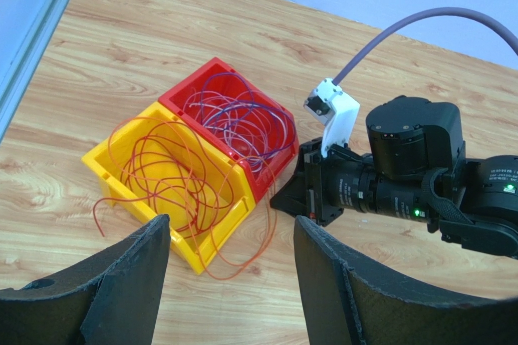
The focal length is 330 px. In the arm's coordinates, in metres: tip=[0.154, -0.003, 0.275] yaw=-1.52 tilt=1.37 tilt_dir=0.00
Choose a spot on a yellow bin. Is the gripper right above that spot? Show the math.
Yellow bin: at (102, 163)
Spot straight below the gripper: (177, 303)
Offset right in the image ≈ -0.103 m
Offset up in the image ≈ 0.137 m
Image right, in the arm's axes = (cos(yaw), sin(yaw)) = (cos(-1.52), sin(-1.52)) = (0.051, -0.999)
Image up, in the arm's axes = (-sin(yaw), cos(yaw)) = (0.999, 0.051)
Move = offset right × image right + offset up × image up = -0.103 × (0.051, -0.999) + 0.137 × (0.999, 0.051) = (0.132, 0.110) m
New position = tip + move = (0.154, -0.003) + (0.132, 0.110) = (0.286, 0.107) m
Distance to move = √(0.132² + 0.110²) = 0.172 m
Lined up (within 0.02 m)? 0.172 ≥ 0.02, so no
